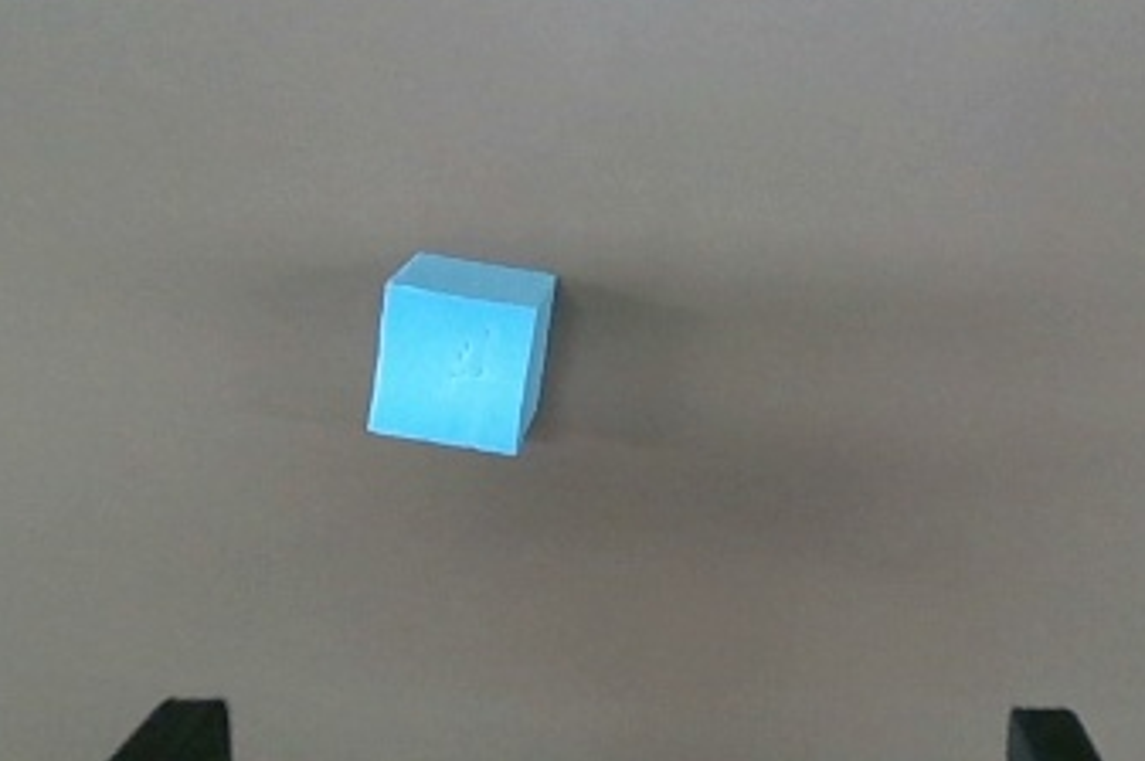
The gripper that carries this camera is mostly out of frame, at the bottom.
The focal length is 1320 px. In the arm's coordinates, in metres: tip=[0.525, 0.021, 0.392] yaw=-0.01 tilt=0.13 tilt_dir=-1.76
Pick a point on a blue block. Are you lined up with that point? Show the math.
Blue block: pixel (460, 375)
Going straight down, the gripper lands at: (704, 182)
Error right in the picture ≈ -0.092 m
Error up in the picture ≈ -0.063 m
Picture right, in the arm's axes = (cos(yaw), sin(yaw)) = (cos(-0.01), sin(-0.01)) = (1.000, -0.010)
Picture up, in the arm's axes = (-sin(yaw), cos(yaw)) = (0.010, 1.000)
Move = error right * picture right + error up * picture up = -0.092 * (1.000, -0.010) + (-0.063) * (0.010, 1.000) = (-0.093, -0.062) m
New position = tip + move = (0.525, 0.021) + (-0.093, -0.062) = (0.432, -0.041) m
Distance to move = sqrt((-0.093)^2 + (-0.062)^2) = 0.112 m
Lined up (within 0.02 m)? 0.112 >= 0.02, so no
